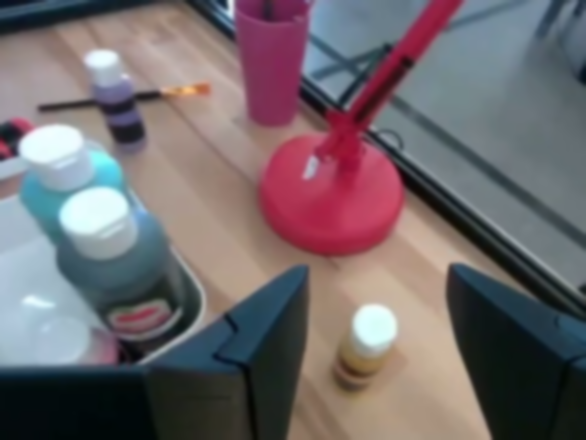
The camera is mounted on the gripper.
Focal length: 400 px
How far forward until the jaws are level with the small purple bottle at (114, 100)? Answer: 28.5 cm.
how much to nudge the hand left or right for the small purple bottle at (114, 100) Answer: My estimate is 22.9 cm left.
